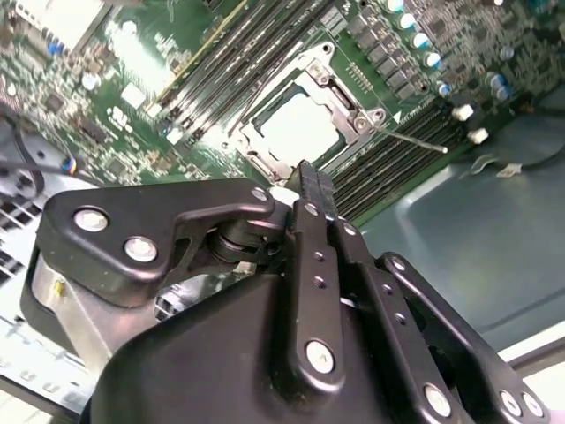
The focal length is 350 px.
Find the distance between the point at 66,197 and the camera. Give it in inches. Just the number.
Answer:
3
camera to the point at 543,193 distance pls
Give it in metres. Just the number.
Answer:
0.18
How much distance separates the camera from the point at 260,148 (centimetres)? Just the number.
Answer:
25
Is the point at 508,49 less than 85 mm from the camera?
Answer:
nope
